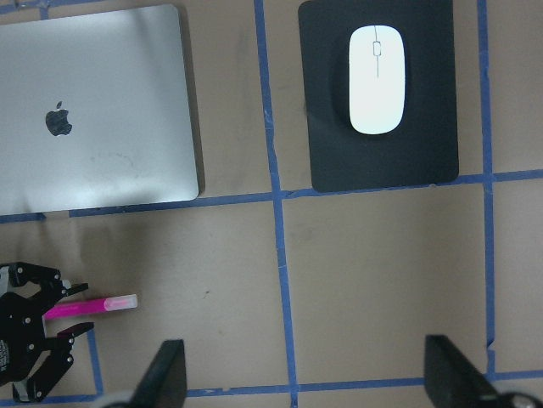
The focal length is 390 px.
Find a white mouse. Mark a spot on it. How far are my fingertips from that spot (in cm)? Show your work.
Where the fingertips would meet: at (302, 346), depth ≈ 16.0 cm
White mouse: at (376, 46), depth ≈ 41.1 cm
Forward = object depth - fingertip depth = 41.1 - 16.0 = 25.1 cm
Right of the fingertips ≈ 9.6 cm
Down from the fingertips ≈ -22.2 cm
Total distance = √(forward² + right² + down²) = √(25.1² + 9.6² + (-22.2)²) = 34.9 cm
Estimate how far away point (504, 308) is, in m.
0.462
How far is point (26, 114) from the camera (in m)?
0.454
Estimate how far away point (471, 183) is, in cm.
44.5
